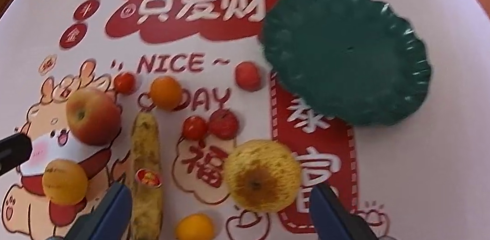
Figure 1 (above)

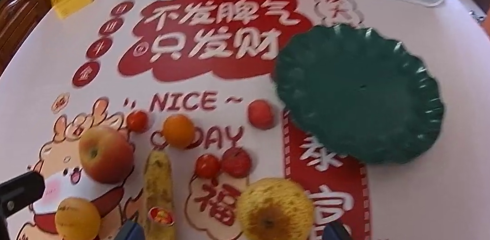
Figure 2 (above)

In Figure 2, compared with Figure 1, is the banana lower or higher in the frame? lower
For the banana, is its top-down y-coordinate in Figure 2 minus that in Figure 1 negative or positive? positive
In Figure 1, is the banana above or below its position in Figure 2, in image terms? above
